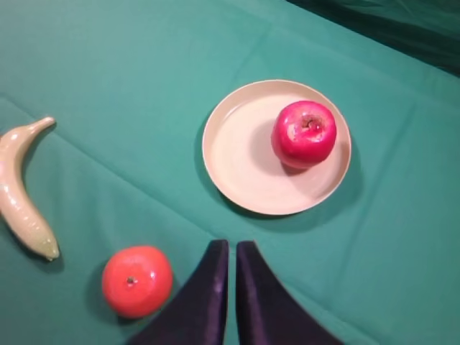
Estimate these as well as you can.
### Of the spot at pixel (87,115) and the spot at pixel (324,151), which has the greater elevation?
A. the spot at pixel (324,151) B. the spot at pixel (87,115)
A. the spot at pixel (324,151)

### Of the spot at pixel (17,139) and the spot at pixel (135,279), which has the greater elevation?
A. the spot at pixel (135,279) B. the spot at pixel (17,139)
A. the spot at pixel (135,279)

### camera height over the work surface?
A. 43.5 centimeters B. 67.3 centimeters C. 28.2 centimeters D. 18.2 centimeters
A. 43.5 centimeters

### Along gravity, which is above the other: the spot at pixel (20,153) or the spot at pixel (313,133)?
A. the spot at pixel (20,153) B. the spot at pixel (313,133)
B. the spot at pixel (313,133)

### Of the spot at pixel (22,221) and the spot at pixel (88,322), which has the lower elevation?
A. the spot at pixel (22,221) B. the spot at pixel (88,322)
B. the spot at pixel (88,322)

